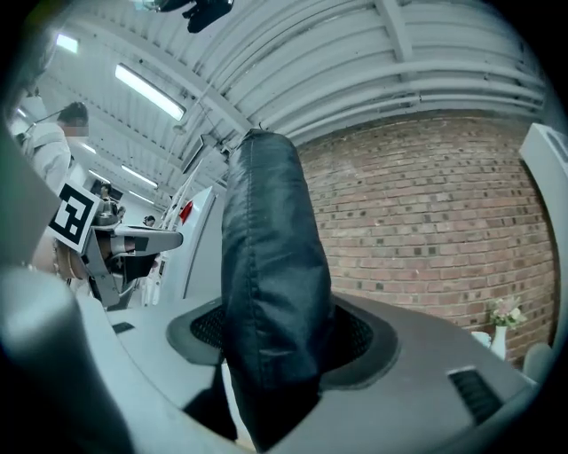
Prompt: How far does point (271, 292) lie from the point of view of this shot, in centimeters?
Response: Approximately 6.8 cm

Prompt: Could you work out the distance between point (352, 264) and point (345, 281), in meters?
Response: Approximately 0.102 m

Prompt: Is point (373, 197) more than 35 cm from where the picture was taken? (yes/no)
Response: Yes

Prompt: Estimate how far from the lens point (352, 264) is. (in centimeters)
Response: Approximately 68.0 cm

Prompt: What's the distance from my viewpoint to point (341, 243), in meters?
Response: Approximately 0.767 m

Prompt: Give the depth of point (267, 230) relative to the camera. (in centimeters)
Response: Approximately 8.0 cm

